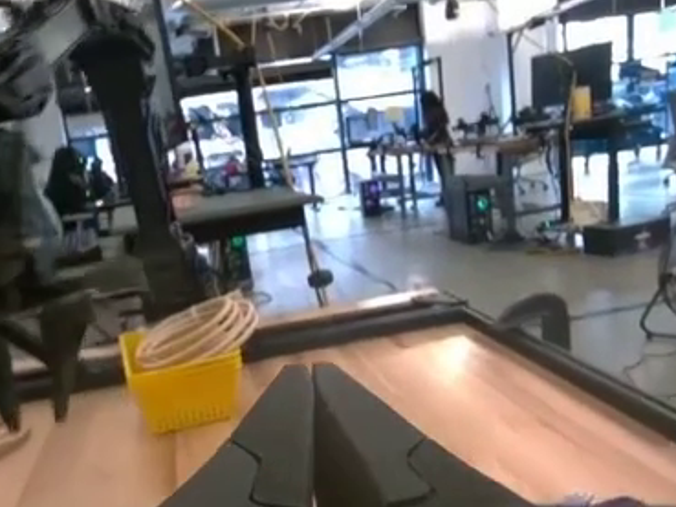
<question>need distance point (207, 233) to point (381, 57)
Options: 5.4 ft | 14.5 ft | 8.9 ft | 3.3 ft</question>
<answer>14.5 ft</answer>
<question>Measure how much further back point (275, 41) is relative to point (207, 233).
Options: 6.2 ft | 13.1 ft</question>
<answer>13.1 ft</answer>
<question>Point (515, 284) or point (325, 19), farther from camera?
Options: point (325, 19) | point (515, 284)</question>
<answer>point (325, 19)</answer>
